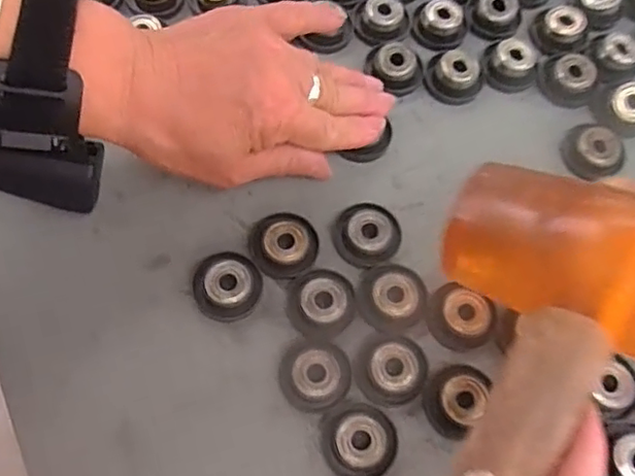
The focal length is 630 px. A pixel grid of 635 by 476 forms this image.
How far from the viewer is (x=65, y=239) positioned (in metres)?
0.301

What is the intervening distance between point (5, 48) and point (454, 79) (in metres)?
0.226

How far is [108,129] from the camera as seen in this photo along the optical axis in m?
0.258

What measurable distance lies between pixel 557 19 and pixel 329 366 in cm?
24.6

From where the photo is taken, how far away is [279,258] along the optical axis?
0.297 meters

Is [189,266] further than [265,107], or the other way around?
[189,266]

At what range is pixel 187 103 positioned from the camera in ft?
0.854

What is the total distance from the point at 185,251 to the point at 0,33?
0.124 meters

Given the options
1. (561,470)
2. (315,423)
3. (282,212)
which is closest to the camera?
(561,470)

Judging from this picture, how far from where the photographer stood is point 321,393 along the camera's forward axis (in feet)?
0.905

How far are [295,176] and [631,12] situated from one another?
0.767ft

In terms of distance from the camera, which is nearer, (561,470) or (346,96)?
(561,470)

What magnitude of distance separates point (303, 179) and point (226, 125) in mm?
65

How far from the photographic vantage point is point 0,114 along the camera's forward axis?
9.37 inches

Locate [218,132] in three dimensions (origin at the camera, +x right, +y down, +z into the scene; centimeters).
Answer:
(-4.3, -4.5, 26.6)

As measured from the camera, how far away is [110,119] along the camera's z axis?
0.832 feet

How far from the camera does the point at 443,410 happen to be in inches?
10.99

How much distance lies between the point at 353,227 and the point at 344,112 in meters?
0.057

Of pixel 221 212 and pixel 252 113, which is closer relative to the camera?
pixel 252 113

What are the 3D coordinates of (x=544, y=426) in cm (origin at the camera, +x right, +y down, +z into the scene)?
(7.5, 6.2, 21.0)

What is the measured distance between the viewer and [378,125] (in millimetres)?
324

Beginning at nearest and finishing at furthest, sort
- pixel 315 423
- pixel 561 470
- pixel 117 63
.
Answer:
pixel 561 470
pixel 117 63
pixel 315 423

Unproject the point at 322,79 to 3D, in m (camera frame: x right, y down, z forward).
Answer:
(0.002, -0.076, 0.302)
